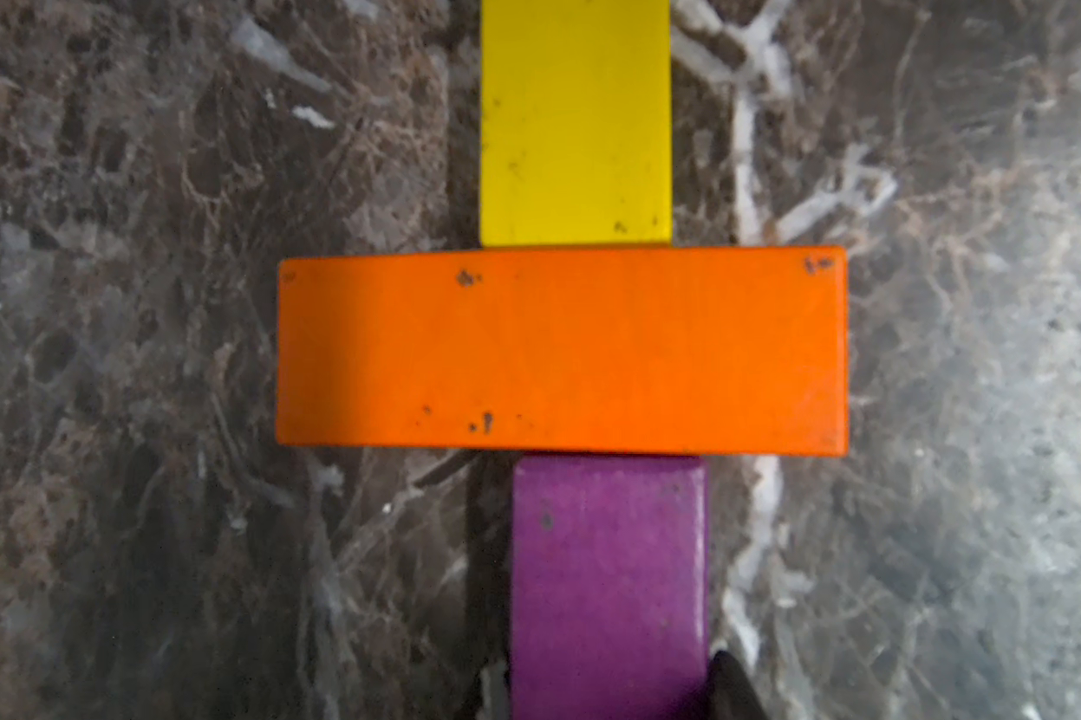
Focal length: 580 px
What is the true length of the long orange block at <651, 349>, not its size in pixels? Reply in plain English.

around 9 centimeters

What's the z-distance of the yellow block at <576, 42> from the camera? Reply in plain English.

Close to 9 centimeters.

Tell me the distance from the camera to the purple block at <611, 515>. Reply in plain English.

The depth is 9 centimeters.

